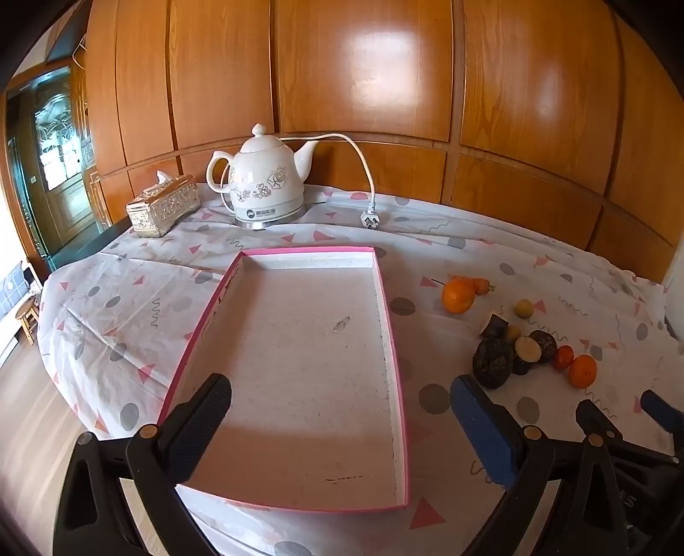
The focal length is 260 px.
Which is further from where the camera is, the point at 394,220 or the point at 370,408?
the point at 394,220

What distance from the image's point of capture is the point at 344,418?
0.194 metres

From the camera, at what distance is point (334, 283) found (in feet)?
1.076

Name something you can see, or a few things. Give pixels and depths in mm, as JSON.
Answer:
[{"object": "tissue box", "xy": [164, 205], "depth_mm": 477}, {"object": "white kettle", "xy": [264, 180], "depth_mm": 415}, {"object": "pink tray", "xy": [320, 371], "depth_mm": 231}]

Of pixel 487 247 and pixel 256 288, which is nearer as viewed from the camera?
pixel 256 288

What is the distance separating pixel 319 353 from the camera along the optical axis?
24.6 centimetres

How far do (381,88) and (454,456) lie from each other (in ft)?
1.866

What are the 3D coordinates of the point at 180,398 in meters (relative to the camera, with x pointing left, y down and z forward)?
(0.140, 0.090, 0.189)

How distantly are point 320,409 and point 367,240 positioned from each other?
0.276m

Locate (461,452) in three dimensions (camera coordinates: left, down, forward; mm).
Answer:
(-98, 124, 167)

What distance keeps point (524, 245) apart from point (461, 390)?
0.470 meters

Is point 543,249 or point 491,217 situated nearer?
point 543,249

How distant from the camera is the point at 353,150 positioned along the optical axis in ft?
1.586

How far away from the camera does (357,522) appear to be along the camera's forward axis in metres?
0.131

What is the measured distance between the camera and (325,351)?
0.812ft

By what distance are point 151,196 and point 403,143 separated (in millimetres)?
558

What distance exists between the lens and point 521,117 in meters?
0.315

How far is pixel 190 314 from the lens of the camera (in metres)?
0.294
